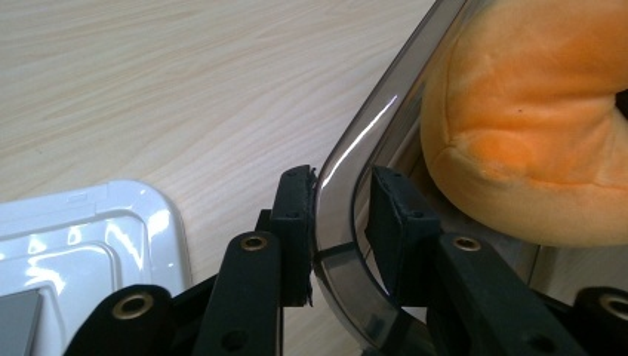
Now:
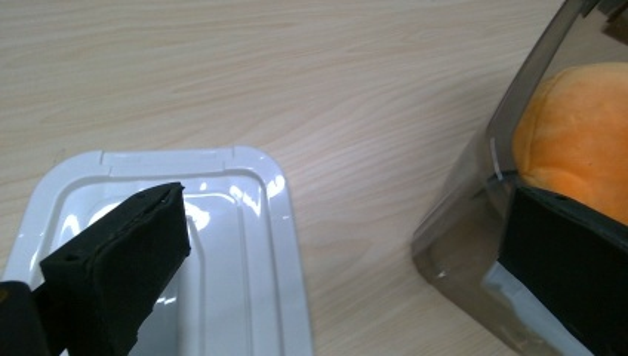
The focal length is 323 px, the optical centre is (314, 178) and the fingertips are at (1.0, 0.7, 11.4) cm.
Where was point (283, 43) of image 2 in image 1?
[180, 38]
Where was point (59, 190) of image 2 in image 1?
out of view
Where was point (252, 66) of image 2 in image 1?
[141, 72]
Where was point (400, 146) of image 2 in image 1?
[323, 146]
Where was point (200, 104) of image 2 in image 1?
[75, 131]
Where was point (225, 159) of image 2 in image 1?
[98, 200]
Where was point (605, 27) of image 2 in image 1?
out of view
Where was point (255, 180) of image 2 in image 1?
[137, 220]
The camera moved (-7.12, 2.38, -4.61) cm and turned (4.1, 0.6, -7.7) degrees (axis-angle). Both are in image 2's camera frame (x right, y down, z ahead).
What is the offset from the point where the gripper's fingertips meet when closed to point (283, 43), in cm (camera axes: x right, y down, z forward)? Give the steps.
In image 1: (180, 38)
Lens distortion: small
Corrected for the turn = (180, 38) rotated by (-4.1, -0.6, 7.7) degrees = (198, 48)
Parallax in x = 198 - 283 = -85 px
Pixels from centre = 198 - 314 = -116 px
Depth = (focal length * move right - pixels from centre * move ahead) / parallax = (323 * (-7.12) - (-116) * (-4.61)) / (-85) = (-2299.76 - 534.76) / (-85) = -2834.52 / (-85) = 33.3 cm
Right of the camera = (x - centre x) * depth / focal length = (283 - 314) * 33.3 / 323 = -3.2 cm
Down from the camera = (y - centre y) * depth / focal length = (43 - 178) * 33.3 / 323 = -13.9 cm
From the fingertips = (right, down, depth) - fingertips = (-3.2, -13.9, 33.3) - (1.0, 0.7, 11.4) = (-4.2, -14.6, 21.9) cm
Between the fingers? no
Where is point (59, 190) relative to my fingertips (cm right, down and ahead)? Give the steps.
In image 1: out of view, so can't triangulate
Depth by eye: about 21.3 cm
Right of the camera: about -17.0 cm
Down from the camera: about 0.8 cm
From the fingertips = (right, down, depth) - fingertips = (-17.0, 0.8, 21.3) - (1.0, 0.7, 11.4) = (-18.0, 0.1, 9.9) cm
Between the fingers? no
